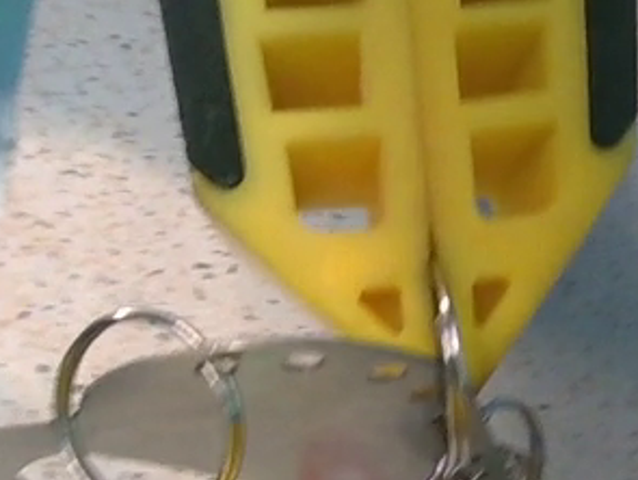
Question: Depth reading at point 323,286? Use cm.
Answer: 9.5

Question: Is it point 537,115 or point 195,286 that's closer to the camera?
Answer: point 537,115

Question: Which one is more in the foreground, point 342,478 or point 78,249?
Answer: point 342,478

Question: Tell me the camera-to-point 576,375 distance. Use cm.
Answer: 29.9

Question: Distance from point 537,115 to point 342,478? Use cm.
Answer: 5.1

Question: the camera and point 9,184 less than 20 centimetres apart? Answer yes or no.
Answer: No

